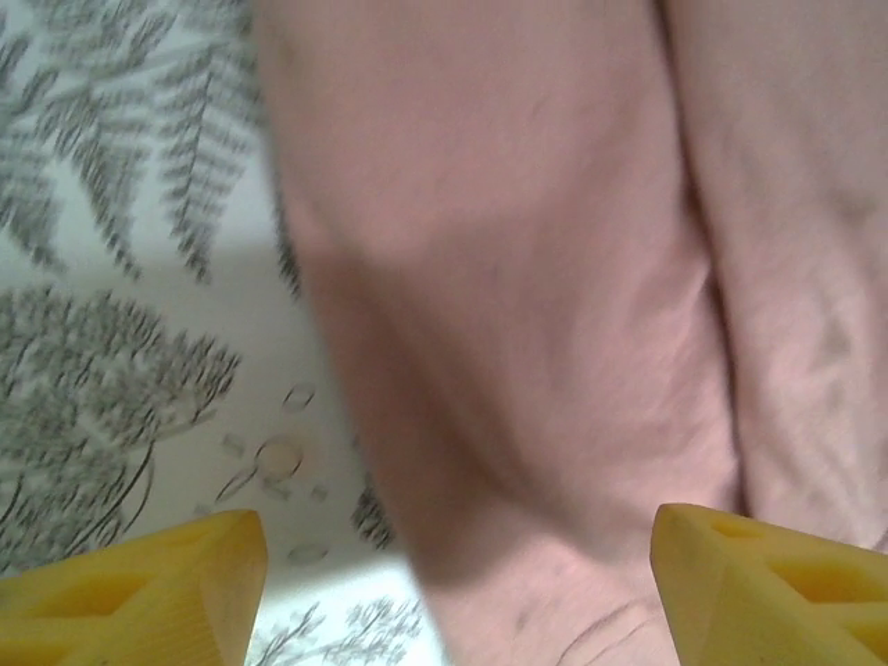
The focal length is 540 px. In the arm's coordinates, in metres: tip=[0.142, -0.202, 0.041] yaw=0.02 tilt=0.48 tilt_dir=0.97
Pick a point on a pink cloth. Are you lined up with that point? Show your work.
Pink cloth: at (590, 222)
Going straight down, the gripper lands at: (421, 480)
Offset right in the image ~ 0.042 m
Offset up in the image ~ 0.057 m
Image right, in the arm's axes = (cos(yaw), sin(yaw)) = (cos(0.02), sin(0.02)) = (1.000, 0.020)
Image up, in the arm's axes = (-sin(yaw), cos(yaw)) = (-0.020, 1.000)
Move = offset right * image right + offset up * image up = 0.042 * (1.000, 0.020) + 0.057 * (-0.020, 1.000) = (0.041, 0.058) m
New position = tip + move = (0.142, -0.202) + (0.041, 0.058) = (0.183, -0.144) m
Distance to move = sqrt(0.041**2 + 0.058**2) = 0.071 m
Lined up (within 0.02 m)? 0.071 >= 0.02, so no
